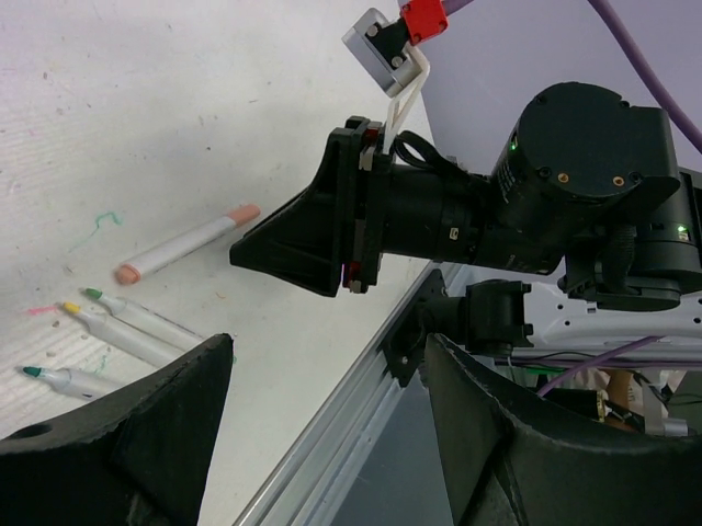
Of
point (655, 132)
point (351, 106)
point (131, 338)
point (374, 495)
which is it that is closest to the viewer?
point (655, 132)

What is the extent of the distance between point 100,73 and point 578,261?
0.304 m

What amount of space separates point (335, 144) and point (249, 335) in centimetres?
17.6

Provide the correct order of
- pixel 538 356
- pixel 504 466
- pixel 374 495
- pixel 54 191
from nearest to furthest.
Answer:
pixel 504 466 → pixel 54 191 → pixel 374 495 → pixel 538 356

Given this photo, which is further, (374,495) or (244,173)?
(374,495)

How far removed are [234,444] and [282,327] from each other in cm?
9.9

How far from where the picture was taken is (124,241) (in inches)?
10.13

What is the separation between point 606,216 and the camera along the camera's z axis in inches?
8.28

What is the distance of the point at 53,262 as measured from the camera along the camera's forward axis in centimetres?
22.4

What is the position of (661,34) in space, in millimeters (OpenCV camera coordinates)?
(399, -305, 556)

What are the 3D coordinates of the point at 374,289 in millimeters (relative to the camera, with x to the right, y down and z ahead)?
(20, 28, 503)

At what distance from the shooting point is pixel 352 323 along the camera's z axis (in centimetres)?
45.8

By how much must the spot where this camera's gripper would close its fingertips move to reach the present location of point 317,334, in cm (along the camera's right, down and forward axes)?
(-3.0, 4.0, 25.8)

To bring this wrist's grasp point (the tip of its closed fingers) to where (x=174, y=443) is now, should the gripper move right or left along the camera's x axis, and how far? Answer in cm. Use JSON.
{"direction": "left", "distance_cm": 3.4}

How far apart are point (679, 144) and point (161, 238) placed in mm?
651

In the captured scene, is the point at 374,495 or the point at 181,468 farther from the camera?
the point at 374,495

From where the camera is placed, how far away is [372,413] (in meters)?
0.469

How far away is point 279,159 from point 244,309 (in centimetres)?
14.0

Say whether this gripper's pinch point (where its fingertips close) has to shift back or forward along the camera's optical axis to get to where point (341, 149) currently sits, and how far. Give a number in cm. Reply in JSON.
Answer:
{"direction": "forward", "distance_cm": 7.8}

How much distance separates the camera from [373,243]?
24.6 centimetres

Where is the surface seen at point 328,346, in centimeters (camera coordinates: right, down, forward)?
(-2.9, 7.9, 41.9)

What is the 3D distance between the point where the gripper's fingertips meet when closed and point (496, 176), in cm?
12.2

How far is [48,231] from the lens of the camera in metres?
0.223

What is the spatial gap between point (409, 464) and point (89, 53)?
0.514m

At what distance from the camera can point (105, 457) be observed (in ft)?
0.230

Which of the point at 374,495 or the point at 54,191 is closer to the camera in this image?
the point at 54,191

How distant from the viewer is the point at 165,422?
93 mm
